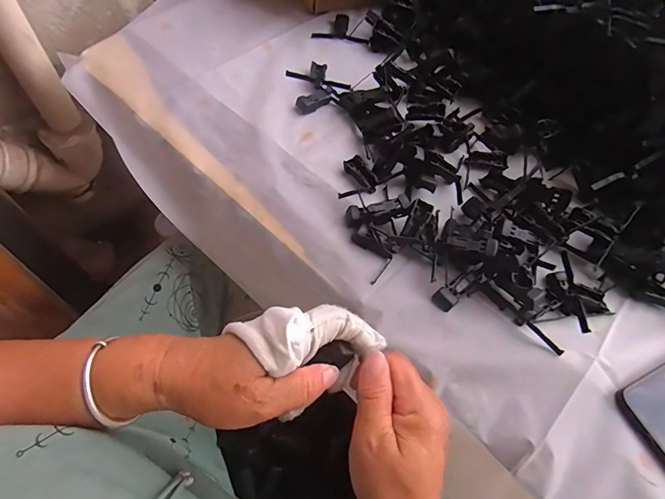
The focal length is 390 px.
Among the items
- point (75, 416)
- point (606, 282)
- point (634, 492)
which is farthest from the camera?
point (606, 282)

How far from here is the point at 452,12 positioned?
0.549 meters

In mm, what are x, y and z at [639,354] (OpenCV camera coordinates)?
(282, 96, 360)

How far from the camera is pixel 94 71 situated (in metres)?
0.492

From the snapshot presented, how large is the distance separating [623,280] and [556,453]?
0.195 metres

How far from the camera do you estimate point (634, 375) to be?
351 mm

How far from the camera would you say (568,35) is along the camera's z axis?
47.7 centimetres

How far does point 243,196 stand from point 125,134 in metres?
0.179

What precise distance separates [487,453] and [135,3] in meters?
0.761

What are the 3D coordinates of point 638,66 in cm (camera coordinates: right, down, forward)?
(32.4, -19.4, 41.5)

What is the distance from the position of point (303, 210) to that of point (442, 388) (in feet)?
0.723

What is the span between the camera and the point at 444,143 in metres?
0.468

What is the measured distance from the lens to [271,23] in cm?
58.1

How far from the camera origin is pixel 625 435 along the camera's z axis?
0.330 metres

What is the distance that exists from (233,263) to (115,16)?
1.581ft

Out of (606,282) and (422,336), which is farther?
(606,282)

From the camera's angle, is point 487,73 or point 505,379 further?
point 487,73

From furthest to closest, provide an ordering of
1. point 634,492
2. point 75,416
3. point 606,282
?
point 606,282
point 634,492
point 75,416

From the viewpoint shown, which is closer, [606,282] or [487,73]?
[606,282]

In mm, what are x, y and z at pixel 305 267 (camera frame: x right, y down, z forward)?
(-27, 19, 395)

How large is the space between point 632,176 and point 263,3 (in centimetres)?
55.1

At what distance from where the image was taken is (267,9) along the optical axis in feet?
1.953

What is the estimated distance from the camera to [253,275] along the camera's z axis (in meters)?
0.410
